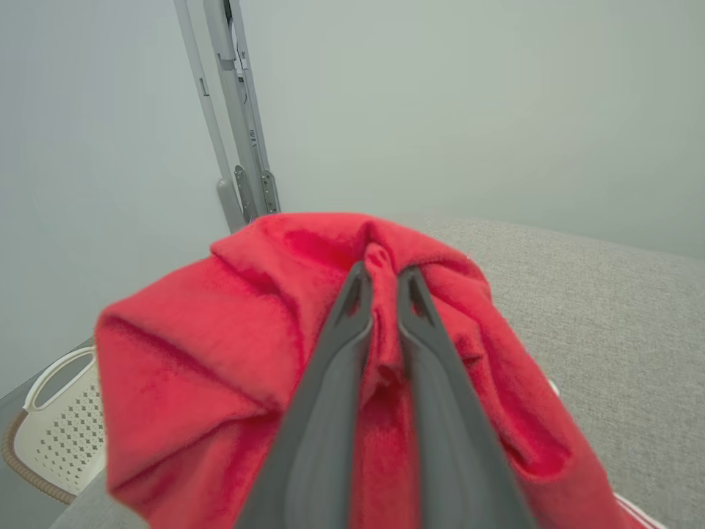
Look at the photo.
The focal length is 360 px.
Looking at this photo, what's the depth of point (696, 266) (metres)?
Somewhere near 0.313 m.
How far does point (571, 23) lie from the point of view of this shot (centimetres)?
I'd estimate 49.0 cm.
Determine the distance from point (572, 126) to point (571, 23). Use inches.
~5.9 in
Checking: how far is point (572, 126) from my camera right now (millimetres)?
Maybe 559 mm.
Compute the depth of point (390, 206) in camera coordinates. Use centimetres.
Close to 82.3 cm.
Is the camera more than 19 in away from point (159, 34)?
yes
